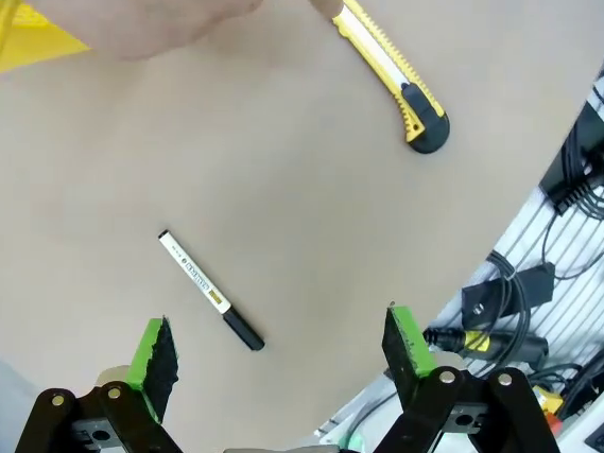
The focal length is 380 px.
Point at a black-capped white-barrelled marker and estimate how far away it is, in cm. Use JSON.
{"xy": [211, 290], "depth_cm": 32.7}
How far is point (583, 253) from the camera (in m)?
0.43
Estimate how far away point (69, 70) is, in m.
0.29
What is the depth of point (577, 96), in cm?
24.7
